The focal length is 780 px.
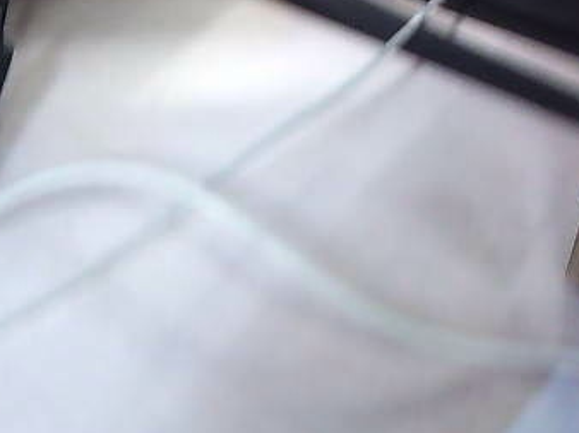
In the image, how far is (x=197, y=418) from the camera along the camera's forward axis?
0.24 m

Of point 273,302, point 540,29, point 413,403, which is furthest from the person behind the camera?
point 540,29

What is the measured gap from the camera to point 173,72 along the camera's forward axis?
1.122 ft

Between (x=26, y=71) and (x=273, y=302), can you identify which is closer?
(x=273, y=302)

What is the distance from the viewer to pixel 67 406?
0.823ft

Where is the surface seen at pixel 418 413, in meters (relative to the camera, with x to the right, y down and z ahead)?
(0.039, 0.059, 0.236)

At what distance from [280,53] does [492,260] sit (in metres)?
0.14

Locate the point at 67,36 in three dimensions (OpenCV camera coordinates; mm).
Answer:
(-105, -85, 367)

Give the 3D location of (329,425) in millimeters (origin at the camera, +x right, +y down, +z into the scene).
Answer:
(12, 63, 237)

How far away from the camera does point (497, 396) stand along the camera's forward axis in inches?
9.30

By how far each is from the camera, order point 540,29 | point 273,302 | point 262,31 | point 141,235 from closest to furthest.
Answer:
point 273,302 < point 141,235 < point 540,29 < point 262,31

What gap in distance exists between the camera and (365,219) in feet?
0.92

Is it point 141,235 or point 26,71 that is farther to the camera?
point 26,71

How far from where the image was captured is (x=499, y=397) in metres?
0.24

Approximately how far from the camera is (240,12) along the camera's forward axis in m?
0.36

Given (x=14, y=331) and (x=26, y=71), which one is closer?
(x=14, y=331)

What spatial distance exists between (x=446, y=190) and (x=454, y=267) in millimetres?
33

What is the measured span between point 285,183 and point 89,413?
0.11m

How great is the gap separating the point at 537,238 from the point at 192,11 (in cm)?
19.3

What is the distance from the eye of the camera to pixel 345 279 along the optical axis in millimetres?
267

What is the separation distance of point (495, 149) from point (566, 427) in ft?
0.35

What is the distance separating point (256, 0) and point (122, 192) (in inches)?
4.77

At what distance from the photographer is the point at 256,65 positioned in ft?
1.11
